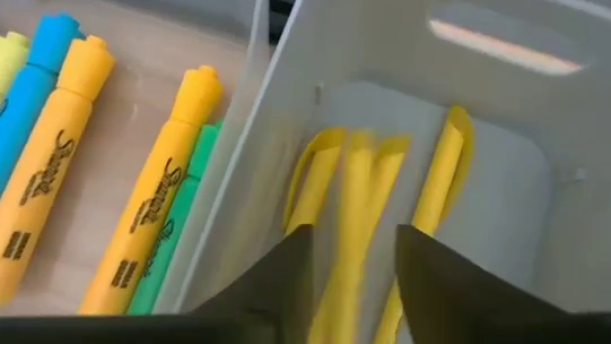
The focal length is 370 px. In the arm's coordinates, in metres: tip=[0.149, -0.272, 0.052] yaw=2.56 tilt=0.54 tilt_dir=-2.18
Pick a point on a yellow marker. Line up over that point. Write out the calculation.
Yellow marker: at (352, 238)
Going straight down, the gripper lands at: (344, 242)
Offset right in the image ~ 0.004 m
Offset up in the image ~ 0.001 m
Image right, in the arm's axes = (cos(yaw), sin(yaw)) = (cos(2.56), sin(2.56)) = (-0.836, 0.549)
Image up, in the arm's axes = (-sin(yaw), cos(yaw)) = (-0.549, -0.836)
Move = offset right * image right + offset up * image up = 0.004 * (-0.836, 0.549) + 0.001 * (-0.549, -0.836) = (-0.004, 0.001) m
New position = tip + move = (0.149, -0.272) + (-0.004, 0.001) = (0.145, -0.271) m
Length of the move = sqrt((-0.004)**2 + 0.001**2) = 0.004 m
Lined up to begin with (within 0.02 m)? 0.004 < 0.02, so yes
